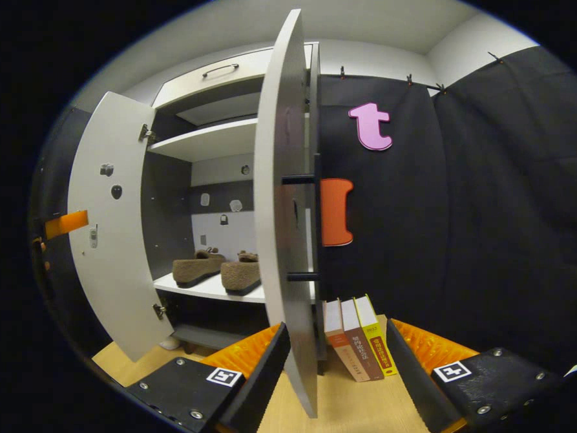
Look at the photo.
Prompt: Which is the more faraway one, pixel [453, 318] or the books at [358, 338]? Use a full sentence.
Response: From the camera's viewpoint, the farther of pixel [453, 318] and the books at [358, 338] is pixel [453, 318].

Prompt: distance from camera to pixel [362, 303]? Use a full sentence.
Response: Pixel [362, 303] appears at a camera distance of 497mm.

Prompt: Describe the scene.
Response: A white cabinet stands with its doors open, showing a pair of brown fuzzy shoes on a shelf. Beside it, a few books stand on a wood-look surface in front of black cloth with colorful letter shapes. Two black and orange gripper fingers reach in from the bottom.

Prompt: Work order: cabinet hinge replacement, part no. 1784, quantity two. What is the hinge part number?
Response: Part no. 1784

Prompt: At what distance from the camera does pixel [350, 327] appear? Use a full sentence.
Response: From the viewpoint of this photo, pixel [350, 327] is 399mm away.

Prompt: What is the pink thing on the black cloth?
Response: It is a decorative lowercase letter t.

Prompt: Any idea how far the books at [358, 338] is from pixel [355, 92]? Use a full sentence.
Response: The direct distance between the books at [358, 338] and pixel [355, 92] works out to 1184mm.

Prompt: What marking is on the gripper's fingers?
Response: Each has a black-and-white square marker that looks like a fiducial tag.

